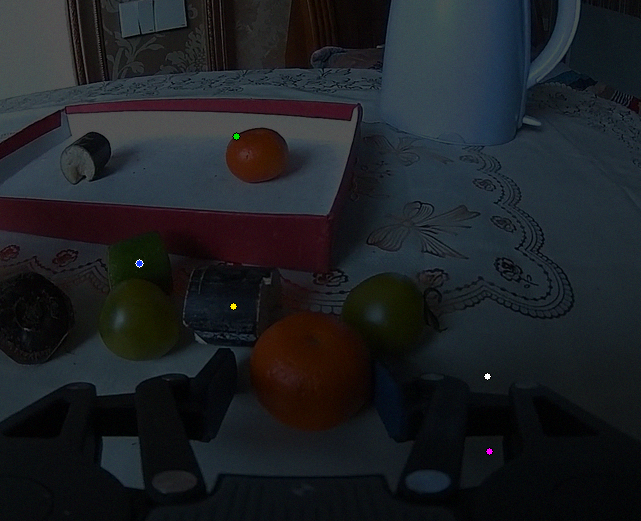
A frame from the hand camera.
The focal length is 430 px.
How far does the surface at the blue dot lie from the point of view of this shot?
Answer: 7.3 in
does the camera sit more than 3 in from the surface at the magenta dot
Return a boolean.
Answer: true
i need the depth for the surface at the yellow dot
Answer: 6.5 in
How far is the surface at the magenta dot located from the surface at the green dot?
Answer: 9.9 in
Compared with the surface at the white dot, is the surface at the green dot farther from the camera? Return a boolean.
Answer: true
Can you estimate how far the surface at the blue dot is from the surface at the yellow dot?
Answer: 2.2 in
